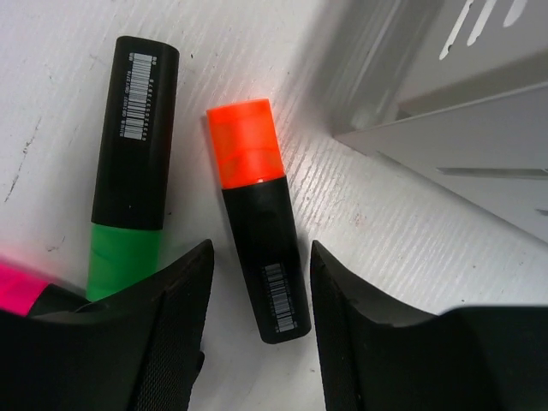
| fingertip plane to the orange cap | 1.0 inches |
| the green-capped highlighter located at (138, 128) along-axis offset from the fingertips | 0.9 inches |
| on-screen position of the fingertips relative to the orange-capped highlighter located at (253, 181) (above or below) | below |
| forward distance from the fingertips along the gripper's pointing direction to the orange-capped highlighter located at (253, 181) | 0.5 inches |
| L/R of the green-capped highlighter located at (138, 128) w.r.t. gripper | left |
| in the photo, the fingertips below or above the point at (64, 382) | above |
